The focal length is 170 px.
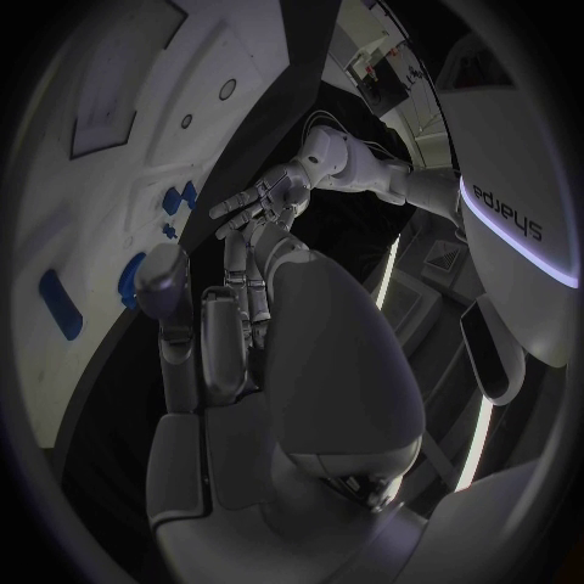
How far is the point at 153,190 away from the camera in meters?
0.126

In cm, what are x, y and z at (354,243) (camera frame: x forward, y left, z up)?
(124.8, -54.7, 31.3)

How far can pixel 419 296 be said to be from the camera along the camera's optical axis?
2.278 meters

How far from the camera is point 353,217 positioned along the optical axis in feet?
3.841

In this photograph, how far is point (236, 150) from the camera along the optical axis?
28.8 cm

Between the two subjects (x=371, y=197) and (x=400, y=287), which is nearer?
(x=371, y=197)

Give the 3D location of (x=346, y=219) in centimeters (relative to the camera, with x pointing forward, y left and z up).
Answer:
(115.8, -44.7, 44.2)

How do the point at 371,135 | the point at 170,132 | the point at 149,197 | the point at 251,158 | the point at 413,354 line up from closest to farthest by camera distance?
the point at 170,132 → the point at 149,197 → the point at 251,158 → the point at 371,135 → the point at 413,354

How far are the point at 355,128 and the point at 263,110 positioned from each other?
125.8 centimetres

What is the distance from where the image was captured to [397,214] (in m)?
1.302

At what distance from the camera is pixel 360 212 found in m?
1.180

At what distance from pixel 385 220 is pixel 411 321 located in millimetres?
1729

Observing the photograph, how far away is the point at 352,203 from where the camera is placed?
1.137 metres

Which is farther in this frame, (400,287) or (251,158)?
(400,287)

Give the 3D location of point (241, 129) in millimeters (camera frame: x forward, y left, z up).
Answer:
(231, 82, 232)

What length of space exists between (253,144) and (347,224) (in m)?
0.994

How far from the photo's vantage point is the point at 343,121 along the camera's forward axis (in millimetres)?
973

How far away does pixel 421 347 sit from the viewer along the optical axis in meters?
2.180

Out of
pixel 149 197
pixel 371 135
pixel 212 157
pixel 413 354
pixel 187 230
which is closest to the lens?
pixel 149 197

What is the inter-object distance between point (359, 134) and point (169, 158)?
4.866ft

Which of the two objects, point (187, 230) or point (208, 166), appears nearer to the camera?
point (208, 166)

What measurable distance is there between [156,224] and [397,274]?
354.6cm

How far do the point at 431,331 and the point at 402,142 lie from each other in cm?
242.4
